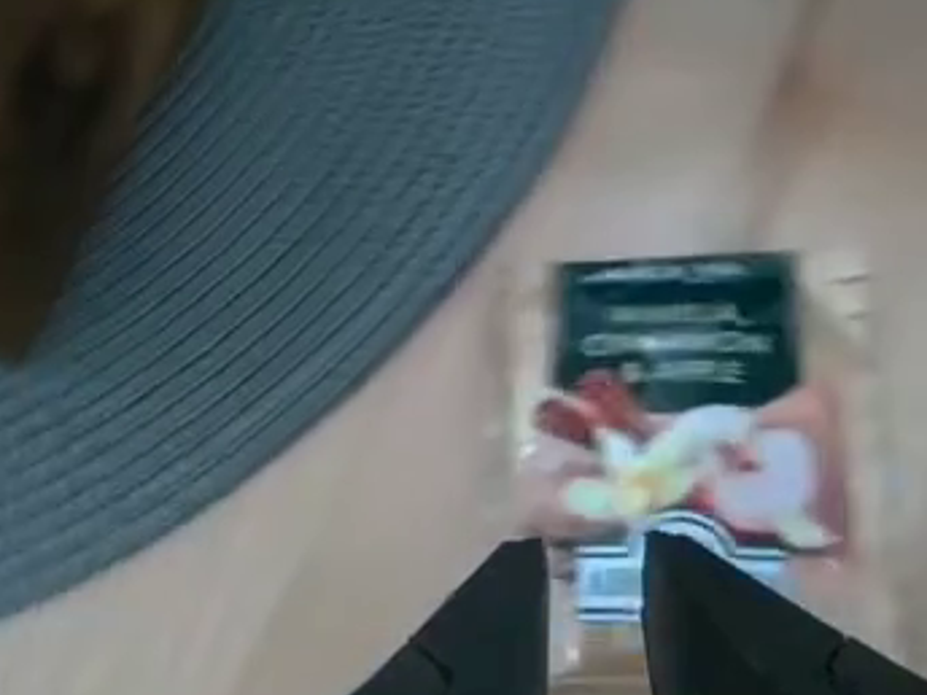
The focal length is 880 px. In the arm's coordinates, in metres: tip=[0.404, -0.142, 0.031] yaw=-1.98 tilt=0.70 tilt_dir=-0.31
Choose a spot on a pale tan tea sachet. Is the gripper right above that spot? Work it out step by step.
Pale tan tea sachet: pixel (691, 426)
Where the gripper would land: (587, 596)
Offset right in the picture ≈ 0.019 m
Offset up in the picture ≈ 0.028 m
Picture right, in the arm's axes = (cos(yaw), sin(yaw)) = (cos(-1.98), sin(-1.98)) = (-0.398, -0.917)
Picture up, in the arm's axes = (-sin(yaw), cos(yaw)) = (0.917, -0.398)
Move = offset right * picture right + offset up * picture up = 0.019 * (-0.398, -0.917) + 0.028 * (0.917, -0.398) = (0.018, -0.029) m
Target = tip + move = (0.404, -0.142) + (0.018, -0.029) = (0.422, -0.171) m
Distance to move = sqrt(0.018^2 + (-0.029)^2) = 0.034 m
Lined up (within 0.02 m)? 0.034 >= 0.02, so no
